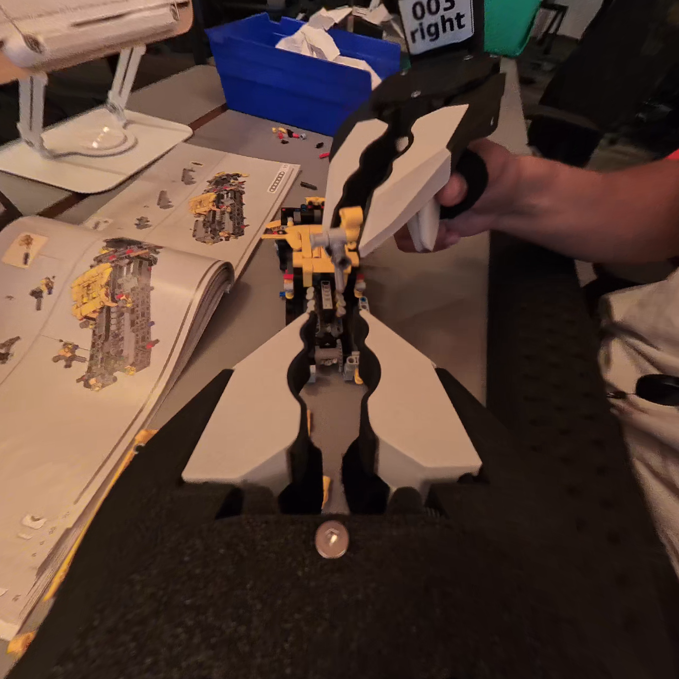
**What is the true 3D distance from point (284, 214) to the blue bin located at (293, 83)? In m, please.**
The vector from point (284, 214) to the blue bin located at (293, 83) has a length of 0.296 m.

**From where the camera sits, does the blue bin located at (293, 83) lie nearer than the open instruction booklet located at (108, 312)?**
No.

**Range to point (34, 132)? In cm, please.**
The camera sees point (34, 132) at a depth of 35.2 cm.

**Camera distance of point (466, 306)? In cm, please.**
Point (466, 306) is at a depth of 31.9 cm.

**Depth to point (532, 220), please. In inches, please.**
Relative to the camera, point (532, 220) sits at a depth of 10.4 in.

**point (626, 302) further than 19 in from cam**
No.

